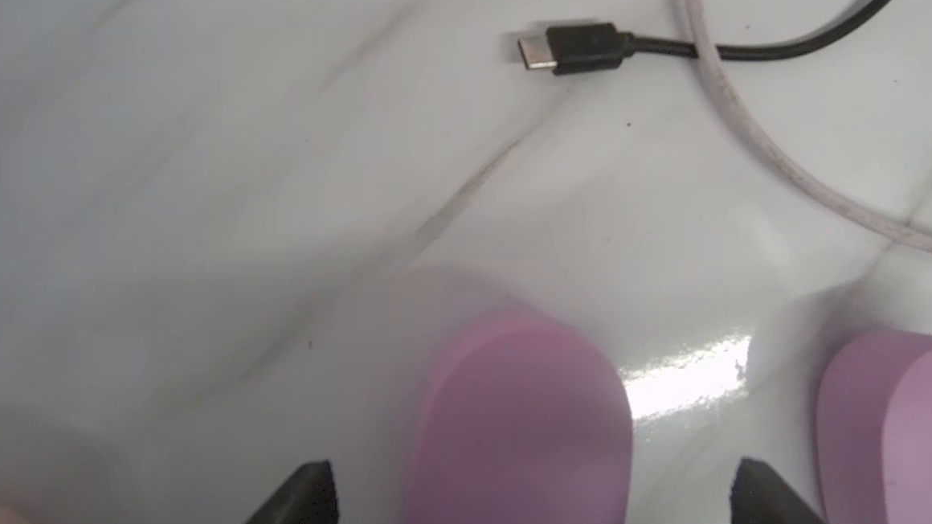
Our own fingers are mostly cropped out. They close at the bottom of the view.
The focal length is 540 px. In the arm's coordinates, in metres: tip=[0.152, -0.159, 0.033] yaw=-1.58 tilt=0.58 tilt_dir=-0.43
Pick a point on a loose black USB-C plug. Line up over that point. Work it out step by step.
Loose black USB-C plug: pixel (564, 49)
Spot straight below the gripper: (536, 495)
Offset right in the image ~ 0.011 m
Offset up in the image ~ 0.080 m
Image right, in the arm's axes = (cos(yaw), sin(yaw)) = (cos(-1.58), sin(-1.58)) = (-0.009, -1.000)
Image up, in the arm's axes = (-sin(yaw), cos(yaw)) = (1.000, -0.009)
Move = offset right * image right + offset up * image up = 0.011 * (-0.009, -1.000) + 0.080 * (1.000, -0.009) = (0.080, -0.012) m
Goal = tip + move = (0.152, -0.159) + (0.080, -0.012) = (0.232, -0.171) m
Distance to move = sqrt(0.080**2 + (-0.012)**2) = 0.081 m
Lined up before moving (within 0.02 m)? 0.081 >= 0.02, so no
